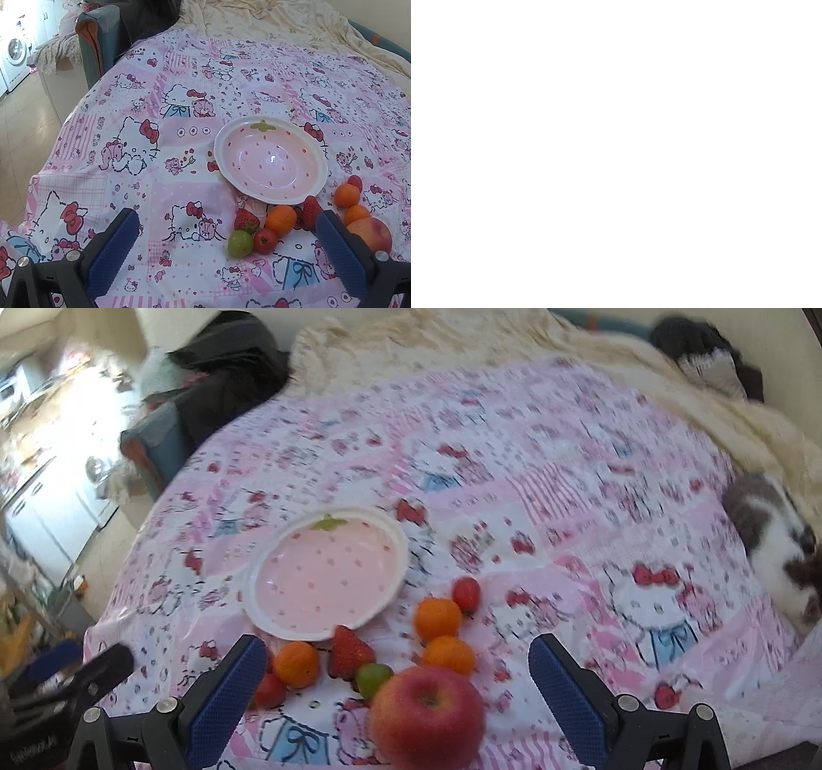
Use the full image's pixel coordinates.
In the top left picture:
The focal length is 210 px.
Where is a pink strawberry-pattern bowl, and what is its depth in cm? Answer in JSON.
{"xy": [271, 162], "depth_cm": 36.3}
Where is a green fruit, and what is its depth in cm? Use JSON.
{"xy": [239, 244], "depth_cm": 22.2}
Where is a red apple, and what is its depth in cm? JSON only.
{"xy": [372, 232], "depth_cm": 19.6}
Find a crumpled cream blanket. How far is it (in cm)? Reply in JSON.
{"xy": [294, 17], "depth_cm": 118.2}
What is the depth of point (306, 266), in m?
0.21
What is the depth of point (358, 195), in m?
0.28
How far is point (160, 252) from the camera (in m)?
0.22
